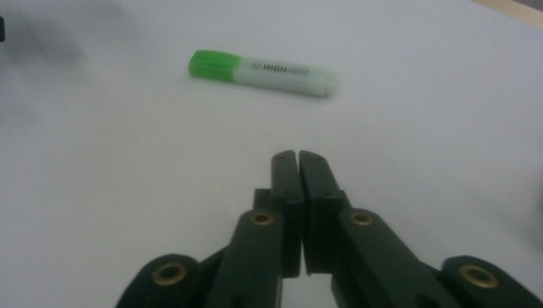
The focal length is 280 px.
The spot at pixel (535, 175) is zero centimetres above the table.
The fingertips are six centimetres off the table.
